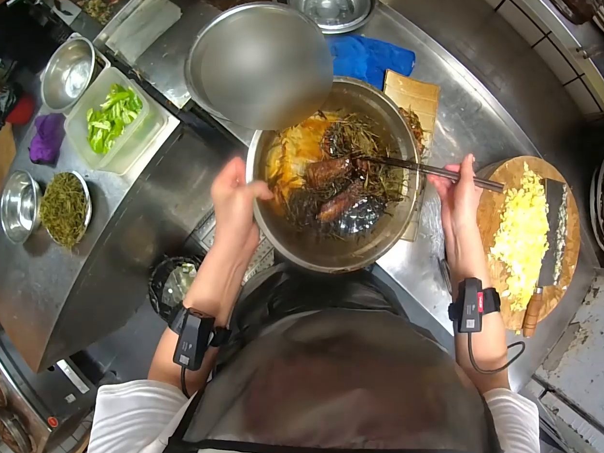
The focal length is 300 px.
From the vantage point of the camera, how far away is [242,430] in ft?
0.586

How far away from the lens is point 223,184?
0.342 m

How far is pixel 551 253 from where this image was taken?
0.458 m

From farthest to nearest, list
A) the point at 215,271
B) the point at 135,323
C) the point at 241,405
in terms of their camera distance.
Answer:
1. the point at 135,323
2. the point at 215,271
3. the point at 241,405

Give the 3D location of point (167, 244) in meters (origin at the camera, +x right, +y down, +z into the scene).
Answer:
(-0.521, 0.073, 1.065)

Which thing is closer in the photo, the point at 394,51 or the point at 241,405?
the point at 241,405

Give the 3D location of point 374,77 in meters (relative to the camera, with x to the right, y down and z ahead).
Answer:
(0.156, -0.313, 0.557)

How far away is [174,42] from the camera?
0.593 meters

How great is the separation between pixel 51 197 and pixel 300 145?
0.575 meters

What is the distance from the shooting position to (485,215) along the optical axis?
476mm

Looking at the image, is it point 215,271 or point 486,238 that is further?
point 486,238

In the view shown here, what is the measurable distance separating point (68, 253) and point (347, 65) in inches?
31.36

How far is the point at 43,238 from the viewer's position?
0.579 m

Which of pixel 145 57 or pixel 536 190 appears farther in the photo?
pixel 145 57

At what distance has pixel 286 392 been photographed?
20.9cm

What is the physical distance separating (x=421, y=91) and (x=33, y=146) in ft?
3.398

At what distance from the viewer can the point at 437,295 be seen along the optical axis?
0.610 m

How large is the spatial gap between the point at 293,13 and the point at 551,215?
0.669 meters

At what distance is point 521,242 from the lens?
45.3cm

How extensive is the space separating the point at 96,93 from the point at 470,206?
0.787 m

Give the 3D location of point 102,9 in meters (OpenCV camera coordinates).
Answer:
(-0.641, -0.703, 0.598)

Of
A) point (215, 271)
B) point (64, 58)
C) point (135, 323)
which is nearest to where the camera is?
point (215, 271)

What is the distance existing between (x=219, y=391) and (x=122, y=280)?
3.451 ft
